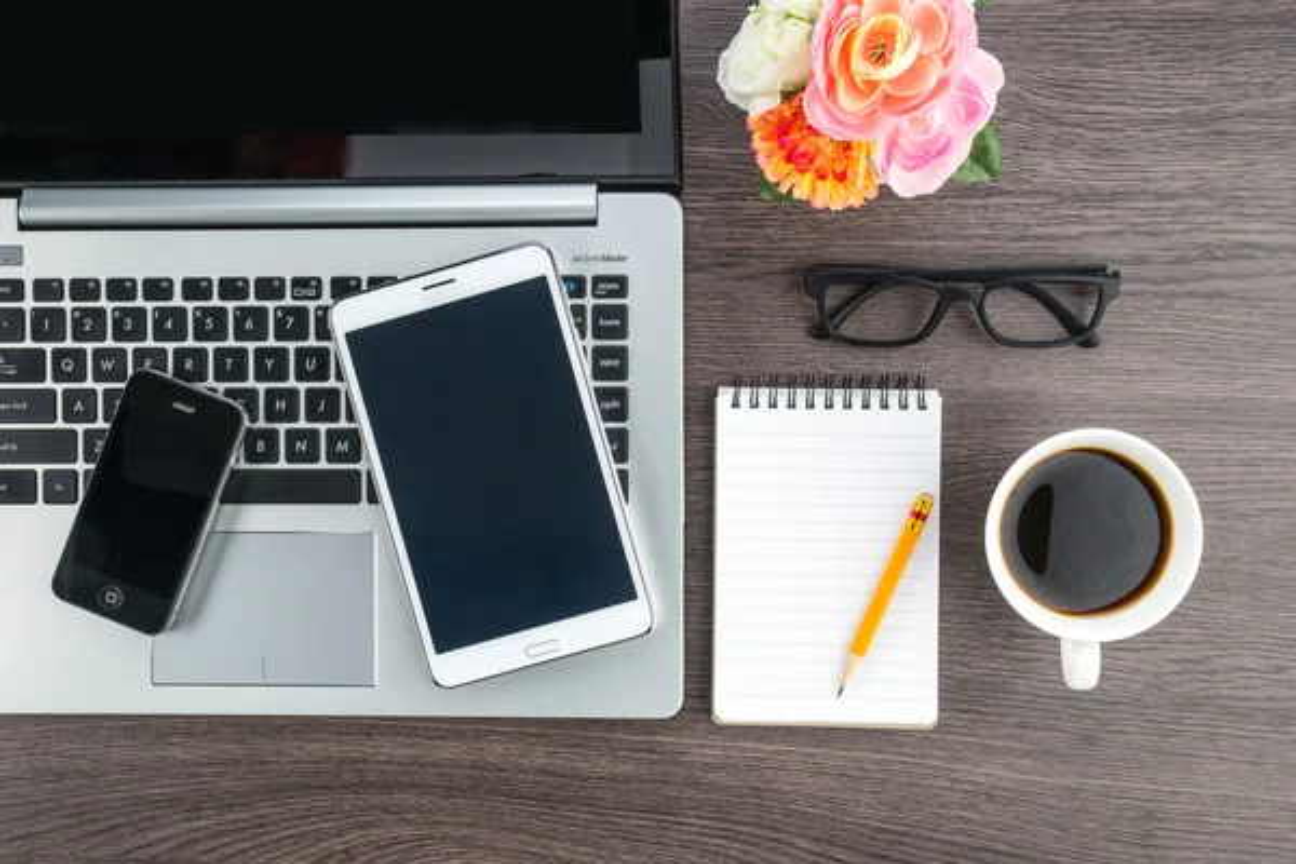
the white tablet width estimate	11 cm
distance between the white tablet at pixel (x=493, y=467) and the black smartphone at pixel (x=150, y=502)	16 cm
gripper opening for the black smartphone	6 cm
